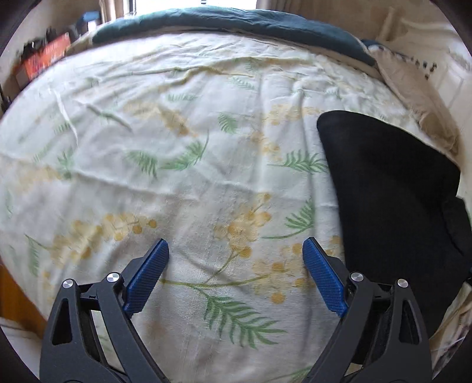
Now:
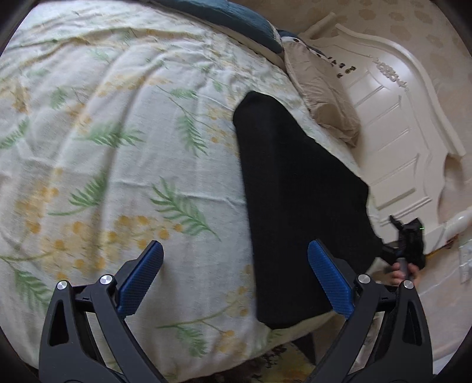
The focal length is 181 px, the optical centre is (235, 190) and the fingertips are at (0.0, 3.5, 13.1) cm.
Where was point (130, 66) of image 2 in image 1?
[281, 96]
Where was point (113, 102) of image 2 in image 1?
[290, 131]
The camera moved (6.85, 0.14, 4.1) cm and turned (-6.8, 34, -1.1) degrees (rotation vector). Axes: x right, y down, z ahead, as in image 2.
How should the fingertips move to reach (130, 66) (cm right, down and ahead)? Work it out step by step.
In image 1: (281, 96)
Lens distortion: too large to triangulate
Depth: about 15.9 cm
Right of the camera: about -13.3 cm
Down from the camera: about -15.6 cm
Offset = (right, down, depth) - fingertips = (-13.3, -15.6, 15.9) - (0.0, 3.5, 13.1) = (-13.3, -19.1, 2.8) cm
If I closed now, would that point be between the fingertips? no
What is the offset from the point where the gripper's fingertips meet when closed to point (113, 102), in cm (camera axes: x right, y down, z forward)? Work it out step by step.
In image 1: (290, 131)
Lens distortion: too large to triangulate
Depth: about 12.8 cm
Right of the camera: about -11.6 cm
Down from the camera: about -8.4 cm
Offset = (right, down, depth) - fingertips = (-11.6, -8.4, 12.8) - (0.0, 3.5, 13.1) = (-11.6, -11.9, -0.3) cm
If I closed now, would that point be between the fingertips? no
